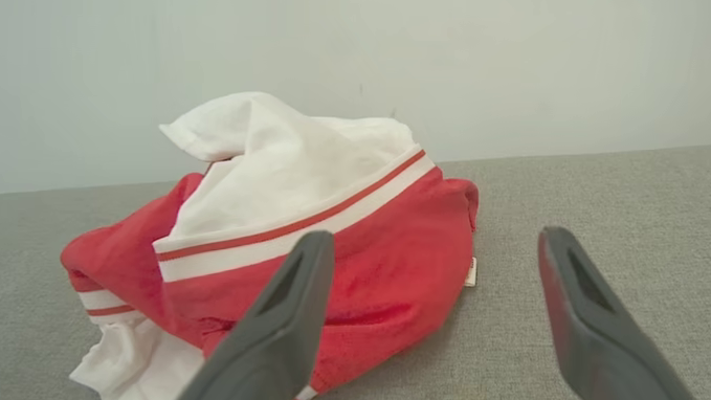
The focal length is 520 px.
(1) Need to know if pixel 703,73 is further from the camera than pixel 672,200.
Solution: yes
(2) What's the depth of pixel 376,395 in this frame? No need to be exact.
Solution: approx. 0.24 m
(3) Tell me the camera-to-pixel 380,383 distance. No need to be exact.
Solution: approx. 0.25 m
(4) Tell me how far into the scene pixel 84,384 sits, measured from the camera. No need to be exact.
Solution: approx. 0.29 m
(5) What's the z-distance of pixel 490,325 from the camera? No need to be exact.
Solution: approx. 0.26 m
